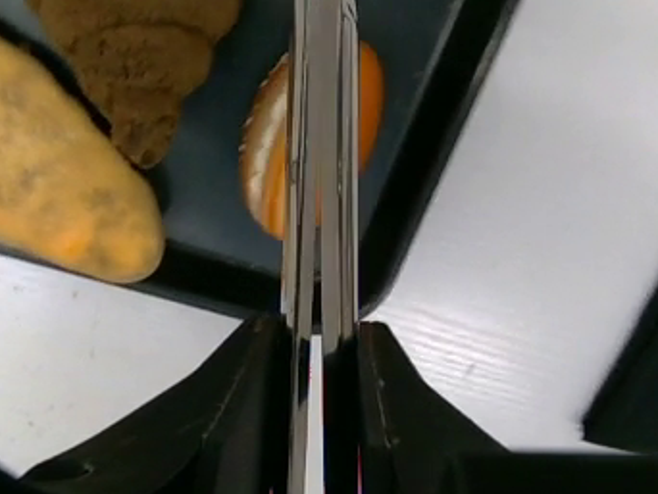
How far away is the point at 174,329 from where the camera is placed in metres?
0.36

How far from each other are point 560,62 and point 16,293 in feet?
0.87

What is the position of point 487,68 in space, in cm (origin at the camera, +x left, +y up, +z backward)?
(-6.5, 7.3, -30.8)

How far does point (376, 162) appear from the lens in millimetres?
337

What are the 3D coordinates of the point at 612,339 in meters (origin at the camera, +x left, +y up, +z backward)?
(-0.150, -0.049, -0.396)

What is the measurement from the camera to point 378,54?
314 millimetres

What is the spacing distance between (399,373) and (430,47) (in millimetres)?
232

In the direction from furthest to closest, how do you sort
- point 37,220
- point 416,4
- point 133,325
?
point 133,325
point 416,4
point 37,220

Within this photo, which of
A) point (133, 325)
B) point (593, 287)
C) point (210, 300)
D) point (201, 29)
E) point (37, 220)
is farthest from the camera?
point (593, 287)

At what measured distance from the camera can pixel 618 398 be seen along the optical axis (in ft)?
1.32

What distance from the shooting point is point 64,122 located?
283mm

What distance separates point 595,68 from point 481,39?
0.215 ft

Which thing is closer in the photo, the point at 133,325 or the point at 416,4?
the point at 416,4

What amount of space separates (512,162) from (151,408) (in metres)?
0.28

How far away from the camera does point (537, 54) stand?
0.33 metres

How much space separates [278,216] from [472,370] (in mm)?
156

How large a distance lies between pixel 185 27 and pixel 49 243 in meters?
0.10

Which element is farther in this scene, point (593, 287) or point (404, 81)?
point (593, 287)

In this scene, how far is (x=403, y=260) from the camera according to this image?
1.095 ft

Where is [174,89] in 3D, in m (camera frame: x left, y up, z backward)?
(0.052, 0.053, -0.256)

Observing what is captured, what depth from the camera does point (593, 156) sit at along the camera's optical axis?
1.160 feet

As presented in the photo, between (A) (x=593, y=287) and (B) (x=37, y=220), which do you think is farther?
(A) (x=593, y=287)

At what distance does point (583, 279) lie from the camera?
0.38 meters
